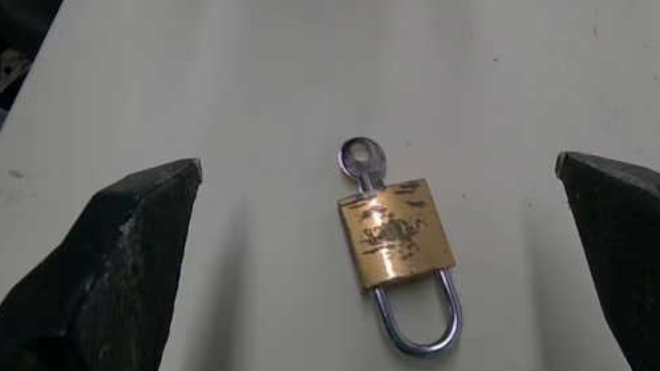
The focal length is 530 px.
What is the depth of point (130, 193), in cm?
7.8
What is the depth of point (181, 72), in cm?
15.9
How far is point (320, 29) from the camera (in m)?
0.165
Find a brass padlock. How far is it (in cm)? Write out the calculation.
Location: (392, 221)
Edges: (363, 137), (435, 354)
Size in the image = sqrt((435 - 363)^2 + (354 - 137)^2) = 229 px
Real size: about 5.7 cm
Depth = focal length * real size / size in the image = 530 * 5.7 / 229 = 13.2 cm
